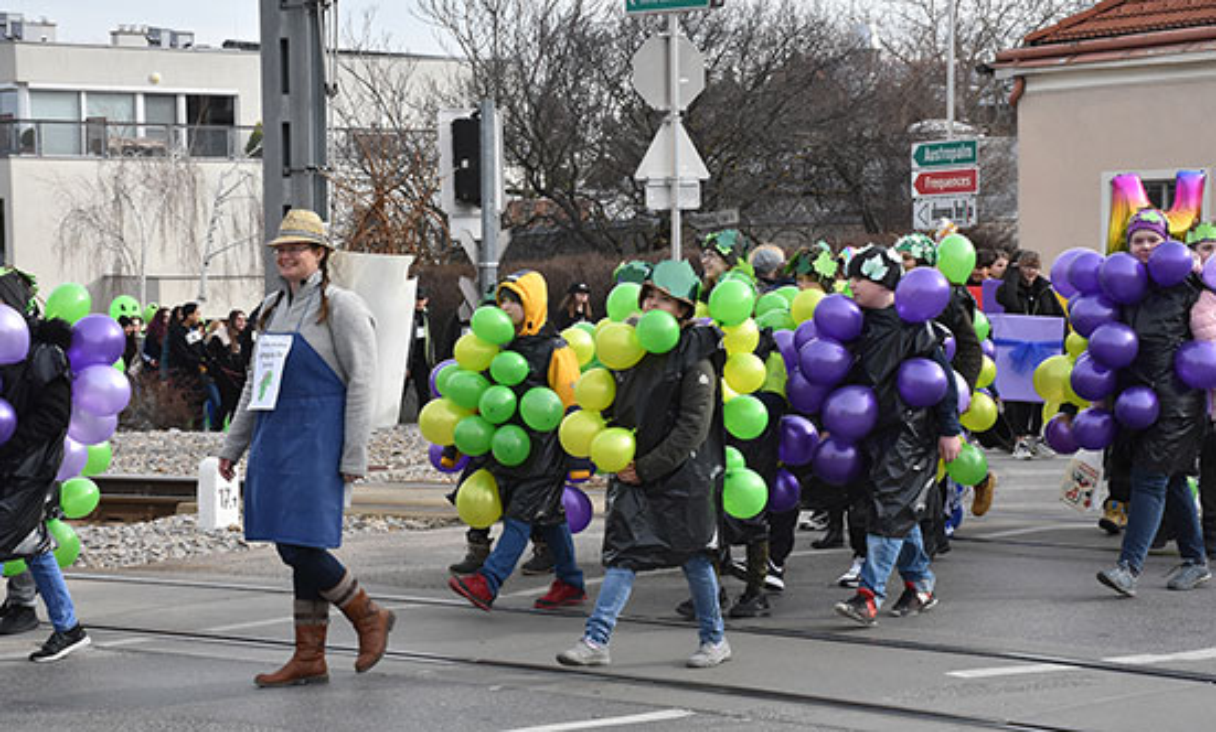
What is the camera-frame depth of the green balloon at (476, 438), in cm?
971.1
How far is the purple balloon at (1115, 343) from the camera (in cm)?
990.6
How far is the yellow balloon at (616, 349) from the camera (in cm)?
825.8
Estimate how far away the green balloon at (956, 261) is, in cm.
996.1
